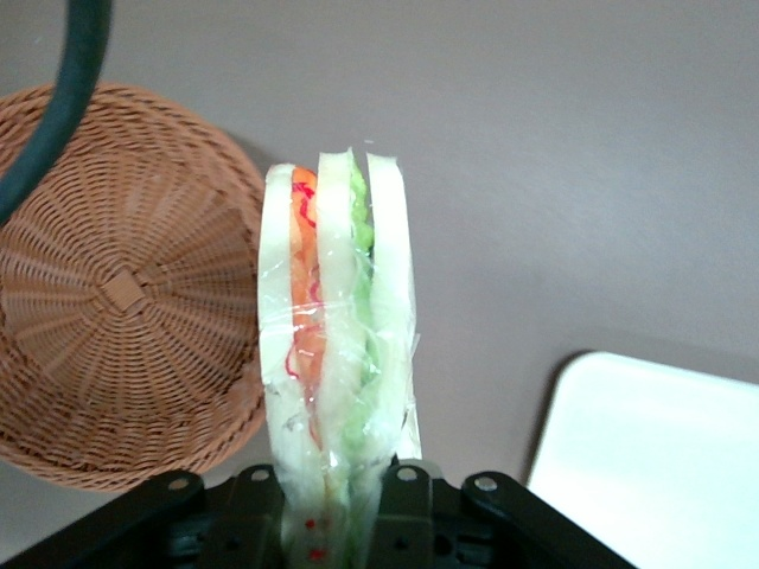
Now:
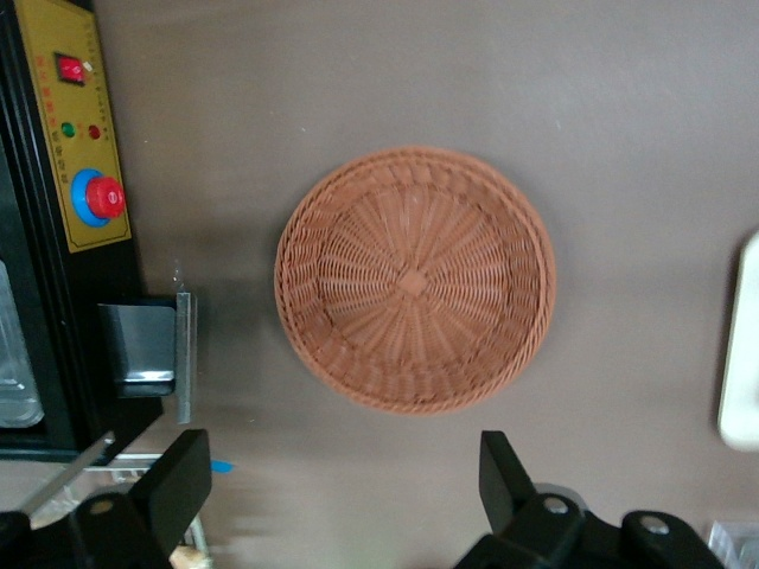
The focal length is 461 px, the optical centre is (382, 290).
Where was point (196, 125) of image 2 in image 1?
out of view
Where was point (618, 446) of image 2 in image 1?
out of view
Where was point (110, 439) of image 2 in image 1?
out of view
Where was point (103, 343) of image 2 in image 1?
out of view
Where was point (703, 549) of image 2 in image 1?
on the gripper
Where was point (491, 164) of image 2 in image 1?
[271, 164]
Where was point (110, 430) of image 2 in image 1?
out of view
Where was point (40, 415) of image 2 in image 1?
out of view
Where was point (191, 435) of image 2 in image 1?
on the gripper
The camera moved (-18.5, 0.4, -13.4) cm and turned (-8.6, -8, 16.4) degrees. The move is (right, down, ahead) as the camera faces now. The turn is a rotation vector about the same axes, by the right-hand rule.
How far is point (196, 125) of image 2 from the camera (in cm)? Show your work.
In image 1: out of view, so can't triangulate
Depth by eye ≈ 50.3 cm
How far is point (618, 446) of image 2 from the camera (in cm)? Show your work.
In image 1: out of view, so can't triangulate
Depth by eye ≈ 57.6 cm
